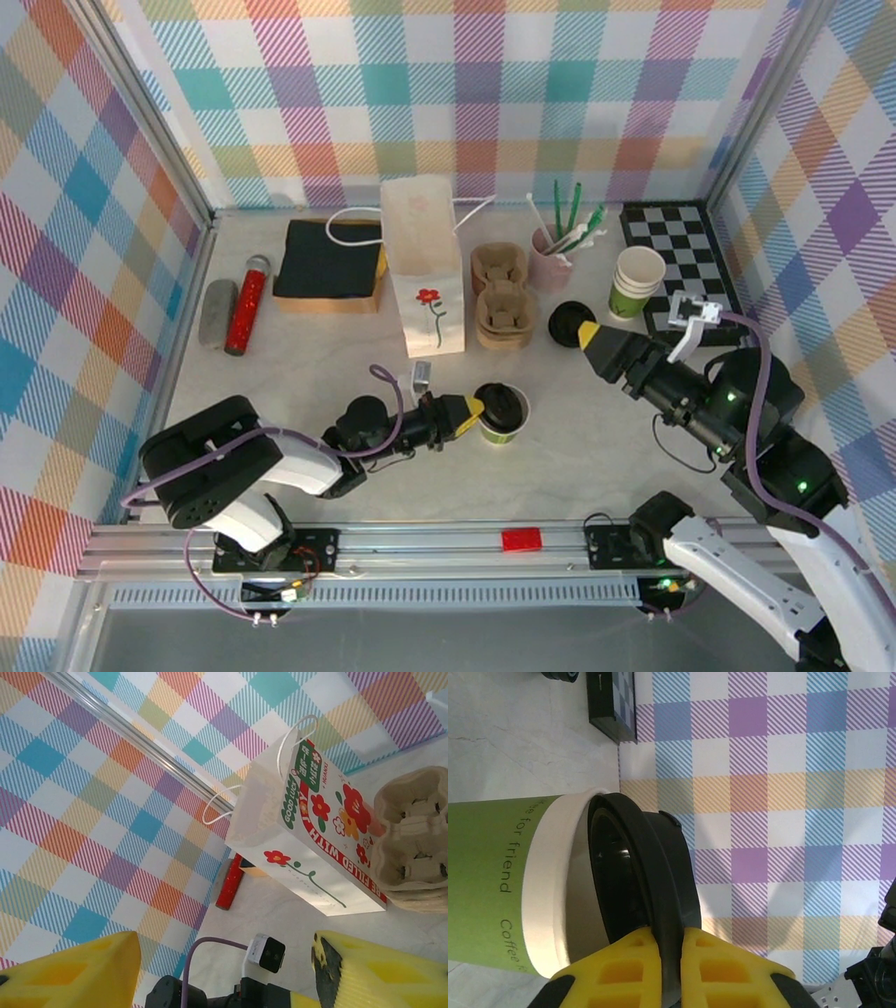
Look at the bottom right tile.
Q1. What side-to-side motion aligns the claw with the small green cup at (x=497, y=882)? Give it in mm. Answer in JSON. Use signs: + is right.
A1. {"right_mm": -58}

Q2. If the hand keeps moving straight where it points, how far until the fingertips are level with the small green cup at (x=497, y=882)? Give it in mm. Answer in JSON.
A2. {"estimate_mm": 8}

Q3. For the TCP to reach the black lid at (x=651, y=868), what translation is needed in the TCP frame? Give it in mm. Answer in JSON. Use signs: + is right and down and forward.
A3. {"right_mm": -5, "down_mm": -31, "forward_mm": -2}

